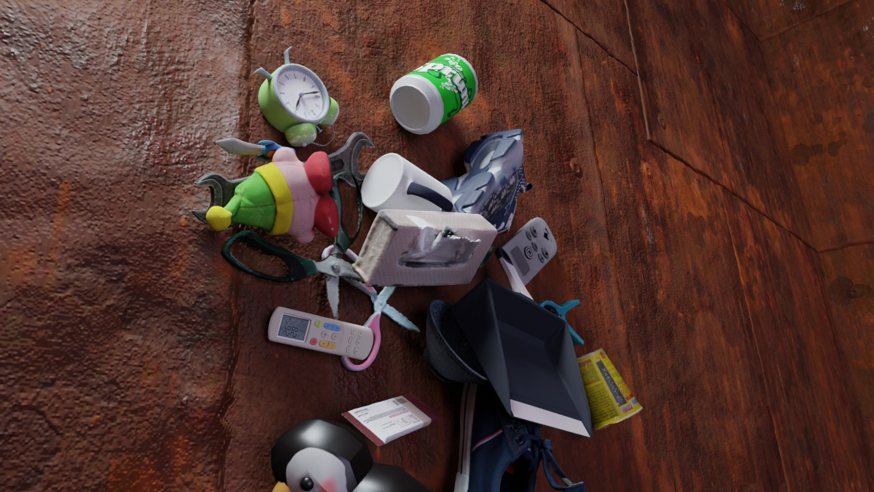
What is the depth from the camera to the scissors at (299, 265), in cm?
74.8
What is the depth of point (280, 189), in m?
0.624
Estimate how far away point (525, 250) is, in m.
1.043
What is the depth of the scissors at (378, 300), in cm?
78.5
